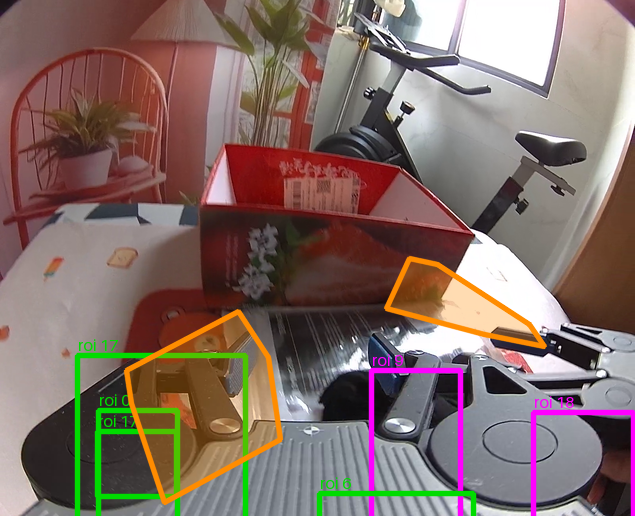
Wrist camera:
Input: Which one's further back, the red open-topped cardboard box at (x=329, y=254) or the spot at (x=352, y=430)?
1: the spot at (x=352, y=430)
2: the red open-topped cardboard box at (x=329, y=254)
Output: 2
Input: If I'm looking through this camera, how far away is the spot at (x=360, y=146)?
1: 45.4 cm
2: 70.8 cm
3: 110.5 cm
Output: 3
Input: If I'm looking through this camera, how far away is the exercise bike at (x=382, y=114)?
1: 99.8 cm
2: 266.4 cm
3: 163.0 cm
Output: 1
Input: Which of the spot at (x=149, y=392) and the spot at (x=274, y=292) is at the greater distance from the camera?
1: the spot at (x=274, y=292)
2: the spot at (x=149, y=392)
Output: 1
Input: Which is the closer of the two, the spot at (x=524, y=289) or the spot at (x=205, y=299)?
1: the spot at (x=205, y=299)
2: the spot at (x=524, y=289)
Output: 1
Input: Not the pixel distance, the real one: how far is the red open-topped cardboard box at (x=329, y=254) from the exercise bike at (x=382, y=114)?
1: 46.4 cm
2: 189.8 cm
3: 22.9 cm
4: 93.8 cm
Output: 4
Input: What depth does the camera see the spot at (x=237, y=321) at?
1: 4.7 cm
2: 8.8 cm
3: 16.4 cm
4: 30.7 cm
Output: 4
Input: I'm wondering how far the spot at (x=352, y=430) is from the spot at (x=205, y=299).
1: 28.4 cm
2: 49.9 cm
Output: 1
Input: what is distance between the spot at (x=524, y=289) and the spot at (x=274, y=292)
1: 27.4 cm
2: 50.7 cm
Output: 2
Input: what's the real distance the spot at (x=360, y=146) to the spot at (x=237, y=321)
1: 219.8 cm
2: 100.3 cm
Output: 2
